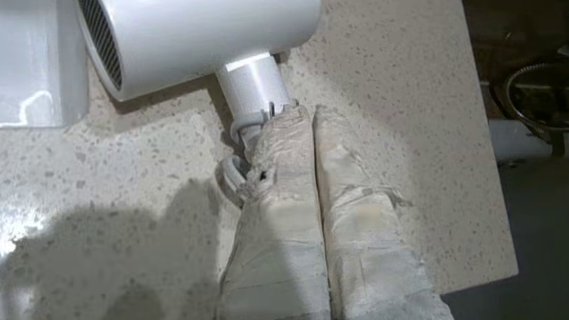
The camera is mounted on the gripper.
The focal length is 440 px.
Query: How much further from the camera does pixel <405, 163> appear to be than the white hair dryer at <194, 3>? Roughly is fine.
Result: Pixel <405, 163> sits 0.13 metres further back.
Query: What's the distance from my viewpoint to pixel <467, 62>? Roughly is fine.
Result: It's 0.39 metres away.
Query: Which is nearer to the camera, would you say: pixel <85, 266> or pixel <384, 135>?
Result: Closer: pixel <85, 266>
